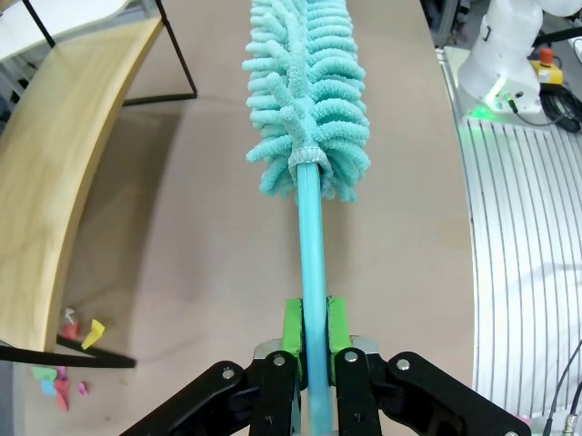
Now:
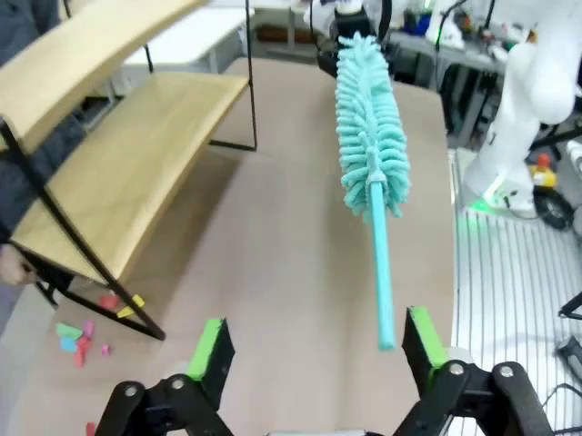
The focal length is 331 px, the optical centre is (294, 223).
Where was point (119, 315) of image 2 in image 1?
[84, 346]
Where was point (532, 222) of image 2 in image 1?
[544, 127]
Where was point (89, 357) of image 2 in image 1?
[71, 398]
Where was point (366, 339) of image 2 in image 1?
[372, 323]
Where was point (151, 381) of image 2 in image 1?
[137, 414]
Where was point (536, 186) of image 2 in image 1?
[542, 85]
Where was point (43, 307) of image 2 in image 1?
hidden
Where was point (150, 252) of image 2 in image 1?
[99, 259]
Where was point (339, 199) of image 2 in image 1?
hidden
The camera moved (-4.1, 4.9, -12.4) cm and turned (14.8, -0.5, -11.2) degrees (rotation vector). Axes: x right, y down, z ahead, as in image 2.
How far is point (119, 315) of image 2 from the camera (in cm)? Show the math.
Match in image 1: (84, 346)
Lens distortion: too large to triangulate
Estimated depth ≈ 42.4 cm
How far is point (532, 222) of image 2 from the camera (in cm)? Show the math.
Match in image 1: (544, 127)
Lens distortion: too large to triangulate
Estimated depth ≈ 73.9 cm
